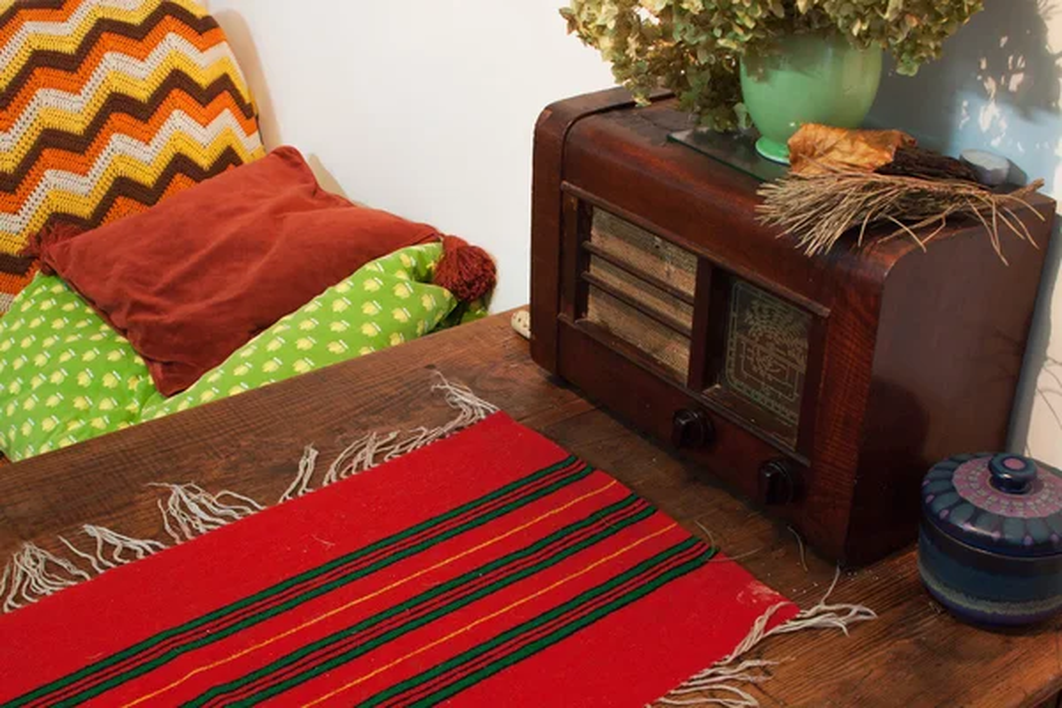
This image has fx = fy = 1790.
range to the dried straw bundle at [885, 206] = 139.0 centimeters.
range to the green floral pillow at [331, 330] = 201.7 centimeters.
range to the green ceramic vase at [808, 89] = 147.3 centimeters.
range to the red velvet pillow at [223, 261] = 222.6 centimeters.
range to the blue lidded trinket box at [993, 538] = 136.9 centimeters.
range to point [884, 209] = 139.0 centimeters.
